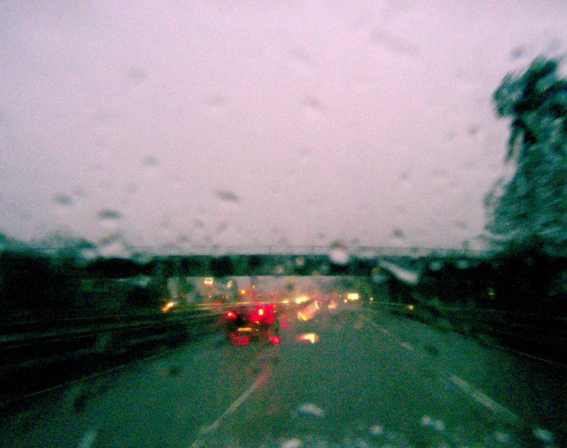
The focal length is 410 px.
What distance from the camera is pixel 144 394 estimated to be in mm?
6631

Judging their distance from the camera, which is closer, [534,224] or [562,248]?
[562,248]

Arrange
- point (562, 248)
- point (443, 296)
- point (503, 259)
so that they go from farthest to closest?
point (443, 296), point (503, 259), point (562, 248)

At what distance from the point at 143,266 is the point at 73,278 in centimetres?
1316

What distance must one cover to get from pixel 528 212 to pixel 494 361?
1685 centimetres

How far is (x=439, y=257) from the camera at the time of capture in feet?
154

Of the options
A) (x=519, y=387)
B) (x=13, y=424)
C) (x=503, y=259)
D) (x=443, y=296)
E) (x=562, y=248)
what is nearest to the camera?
(x=13, y=424)

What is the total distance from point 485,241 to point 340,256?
64.9ft

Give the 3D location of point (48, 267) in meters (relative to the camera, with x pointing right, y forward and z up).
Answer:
(-25.81, 49.04, -5.08)

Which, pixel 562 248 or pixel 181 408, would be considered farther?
pixel 562 248

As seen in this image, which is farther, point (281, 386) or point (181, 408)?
point (281, 386)

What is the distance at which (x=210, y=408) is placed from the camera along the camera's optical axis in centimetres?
558

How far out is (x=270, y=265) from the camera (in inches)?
1936

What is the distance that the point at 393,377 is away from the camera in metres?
7.18

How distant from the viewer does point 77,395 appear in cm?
699

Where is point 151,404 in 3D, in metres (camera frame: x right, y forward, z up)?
(-1.91, 5.85, -2.58)

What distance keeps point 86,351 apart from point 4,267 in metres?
44.2

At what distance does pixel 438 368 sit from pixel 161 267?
1767 inches

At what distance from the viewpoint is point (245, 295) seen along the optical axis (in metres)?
13.9

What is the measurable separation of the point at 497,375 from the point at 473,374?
447 millimetres

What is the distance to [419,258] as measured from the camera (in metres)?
47.2

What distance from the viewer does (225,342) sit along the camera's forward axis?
13558 millimetres

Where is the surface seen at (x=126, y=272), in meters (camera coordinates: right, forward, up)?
(-17.62, 48.89, -5.66)
